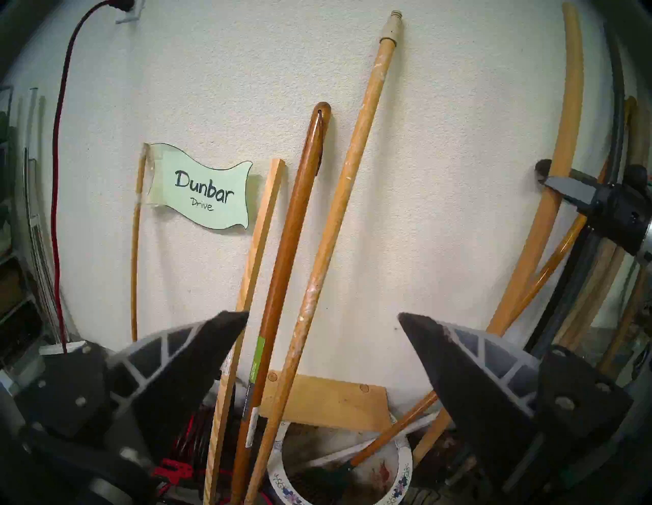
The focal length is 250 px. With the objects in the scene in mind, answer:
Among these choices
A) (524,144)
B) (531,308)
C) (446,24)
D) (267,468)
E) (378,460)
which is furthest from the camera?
(378,460)

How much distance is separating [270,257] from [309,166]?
9.25 inches

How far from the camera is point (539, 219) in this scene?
11.70 inches

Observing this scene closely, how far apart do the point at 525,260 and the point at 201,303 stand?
676 mm

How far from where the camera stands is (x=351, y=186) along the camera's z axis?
37.5cm

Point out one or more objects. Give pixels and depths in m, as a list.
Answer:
- dark red-brown stick (293,247): 0.422 m
- pot (402,468): 0.522 m
- paint-flecked stick (339,211): 0.375 m

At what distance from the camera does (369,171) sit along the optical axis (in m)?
0.469

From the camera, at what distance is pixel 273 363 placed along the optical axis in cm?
69.4

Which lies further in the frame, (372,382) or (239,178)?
(372,382)

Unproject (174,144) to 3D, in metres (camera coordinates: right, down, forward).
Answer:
(-0.297, -0.212, 0.456)

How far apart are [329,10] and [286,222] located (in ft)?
1.230

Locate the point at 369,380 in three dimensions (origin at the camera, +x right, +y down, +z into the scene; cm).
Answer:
(13.4, 38.7, 71.3)

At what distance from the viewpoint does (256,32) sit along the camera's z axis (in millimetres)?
373

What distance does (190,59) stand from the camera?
15.38 inches

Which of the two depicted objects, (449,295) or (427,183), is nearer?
(427,183)

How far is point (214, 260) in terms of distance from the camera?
1.834 ft

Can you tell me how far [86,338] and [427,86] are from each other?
1.227 meters

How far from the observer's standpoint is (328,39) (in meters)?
0.377
